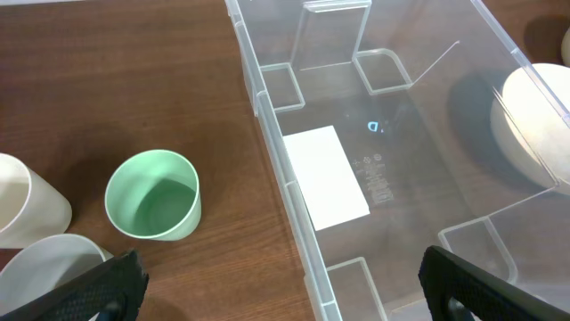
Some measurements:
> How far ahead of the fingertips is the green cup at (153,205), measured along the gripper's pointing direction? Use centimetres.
19.2 cm
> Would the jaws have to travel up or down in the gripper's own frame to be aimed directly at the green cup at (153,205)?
down
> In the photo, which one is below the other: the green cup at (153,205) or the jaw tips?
the jaw tips
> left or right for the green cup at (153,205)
left
